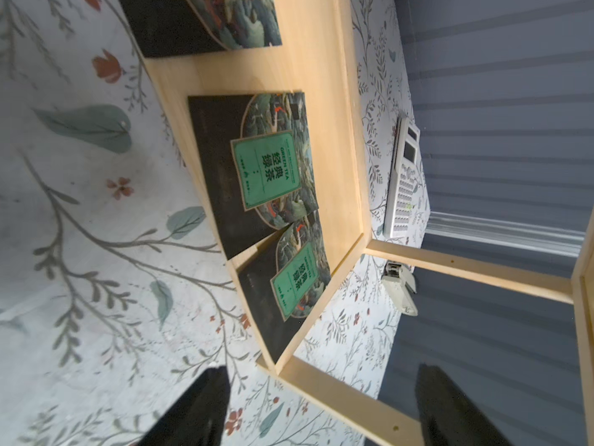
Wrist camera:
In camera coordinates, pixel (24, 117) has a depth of 11.5 cm.
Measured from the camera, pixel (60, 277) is 13.0 cm away.
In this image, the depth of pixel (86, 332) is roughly 14.1 cm.
